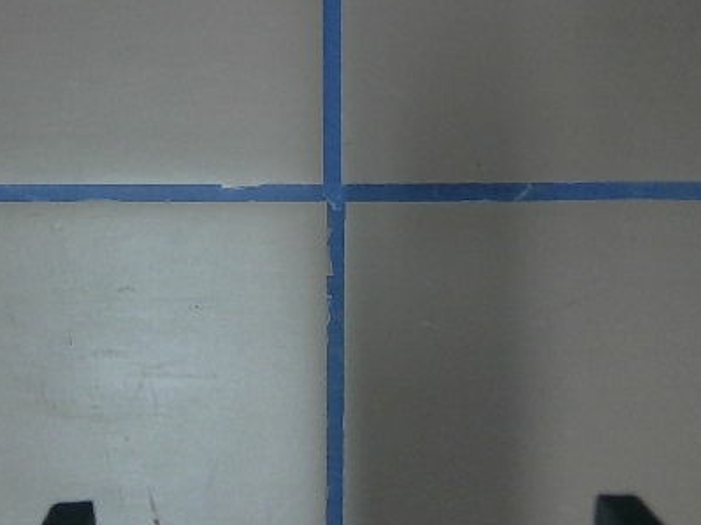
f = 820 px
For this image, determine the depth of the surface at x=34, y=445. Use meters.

0.480 meters

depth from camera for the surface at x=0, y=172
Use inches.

17.6 inches

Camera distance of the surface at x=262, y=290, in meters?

0.465 meters

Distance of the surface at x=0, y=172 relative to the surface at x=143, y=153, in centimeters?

8.2 centimeters

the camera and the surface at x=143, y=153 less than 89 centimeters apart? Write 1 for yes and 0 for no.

1

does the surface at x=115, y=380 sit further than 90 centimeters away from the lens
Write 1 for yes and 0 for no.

0

